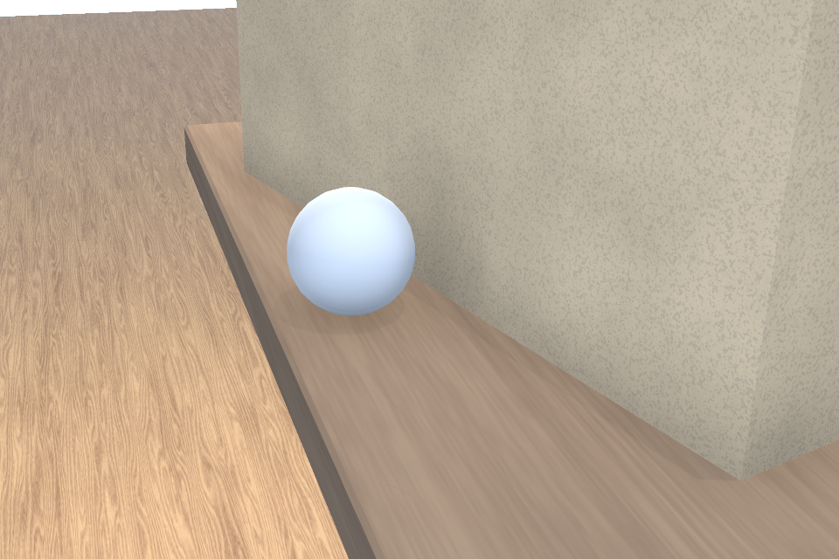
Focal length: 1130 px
The camera sees pixel (x=762, y=183) at a depth of thirty-five centimetres.
Pixel (x=77, y=200) sits deeper in the scene than pixel (x=835, y=338), by two hundred twenty-three centimetres.
The depth of the ball near (x=350, y=251) is forty-seven centimetres.
Of pixel (x=833, y=133) and pixel (x=45, y=242), the one in front from the camera's view is pixel (x=833, y=133).
Judging by eye, pixel (x=522, y=476) is thirty-nine centimetres from the camera.
